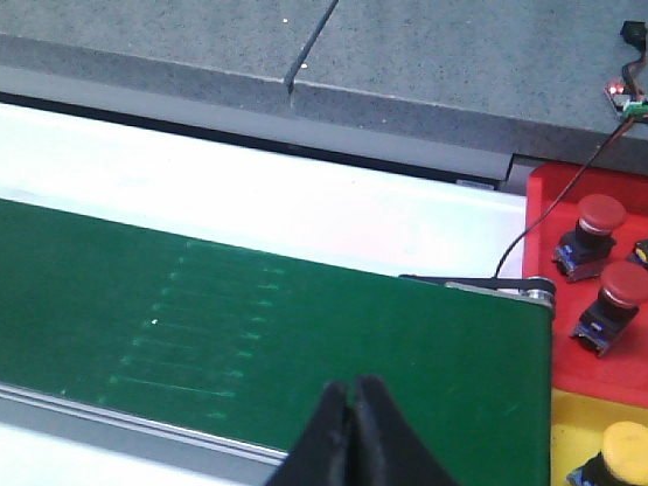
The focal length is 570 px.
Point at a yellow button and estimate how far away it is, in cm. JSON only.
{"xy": [635, 456], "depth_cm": 33.6}
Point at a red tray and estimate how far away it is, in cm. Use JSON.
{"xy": [633, 374], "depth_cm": 45.6}
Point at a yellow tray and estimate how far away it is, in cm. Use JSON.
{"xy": [580, 417], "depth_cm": 42.4}
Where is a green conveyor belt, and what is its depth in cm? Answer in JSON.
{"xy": [183, 332], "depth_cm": 39.2}
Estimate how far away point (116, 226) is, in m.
0.451
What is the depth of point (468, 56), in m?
0.578
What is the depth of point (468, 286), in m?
0.424
